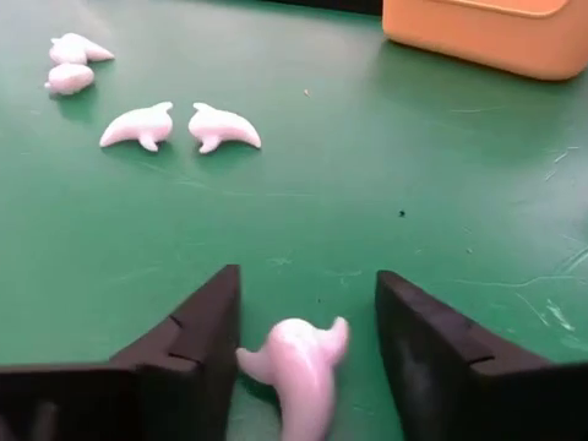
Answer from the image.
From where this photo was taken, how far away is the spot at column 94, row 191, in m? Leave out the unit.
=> 0.123
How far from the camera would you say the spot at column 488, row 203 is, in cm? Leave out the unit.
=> 13.2
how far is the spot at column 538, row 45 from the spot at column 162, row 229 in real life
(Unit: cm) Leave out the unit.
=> 16.9
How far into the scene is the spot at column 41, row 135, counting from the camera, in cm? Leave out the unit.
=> 13.9
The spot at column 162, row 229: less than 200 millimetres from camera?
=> Yes.
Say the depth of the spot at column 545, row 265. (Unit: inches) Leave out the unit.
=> 4.6
